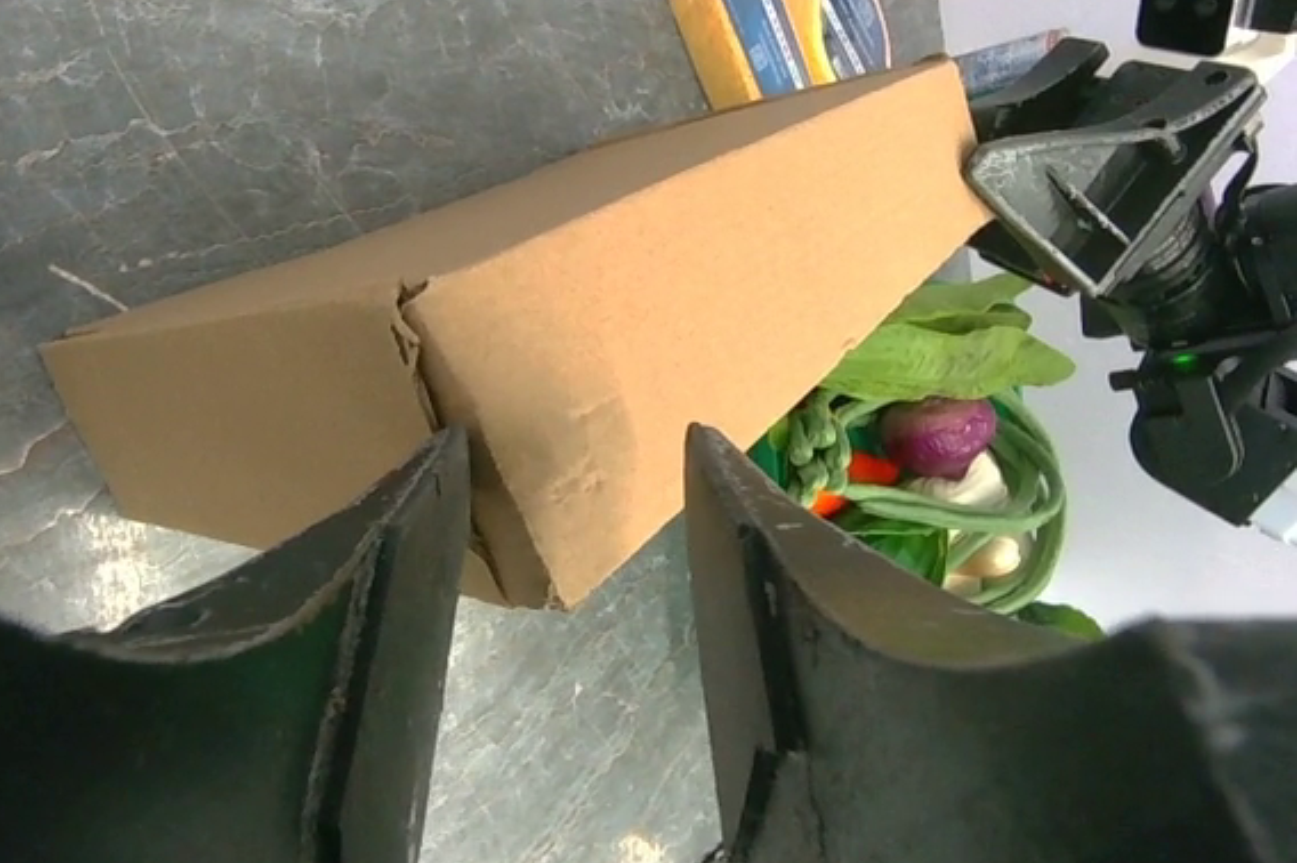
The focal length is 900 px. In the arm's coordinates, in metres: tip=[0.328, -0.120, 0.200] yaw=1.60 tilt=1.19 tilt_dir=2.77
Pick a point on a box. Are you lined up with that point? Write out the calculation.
Box: pixel (674, 275)
Spot straight below the gripper: (539, 451)
Error right in the picture ~ 0.039 m
Error up in the picture ~ 0.037 m
Picture right, in the arm's axes = (cos(yaw), sin(yaw)) = (cos(1.60), sin(1.60)) = (-0.029, 1.000)
Picture up, in the arm's axes = (-sin(yaw), cos(yaw)) = (-1.000, -0.029)
Move = error right * picture right + error up * picture up = 0.039 * (-0.029, 1.000) + 0.037 * (-1.000, -0.029) = (-0.038, 0.038) m
Target = tip + move = (0.328, -0.120) + (-0.038, 0.038) = (0.290, -0.082) m
Distance to move = sqrt((-0.038)**2 + 0.038**2) = 0.054 m
Lined up (within 0.02 m)? 0.054 >= 0.02, so no
